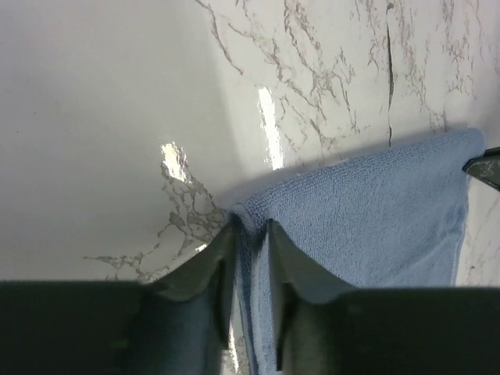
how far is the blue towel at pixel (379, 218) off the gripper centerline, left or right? right by 9.0 centimeters
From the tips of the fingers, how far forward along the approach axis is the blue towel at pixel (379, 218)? 4.0 centimeters
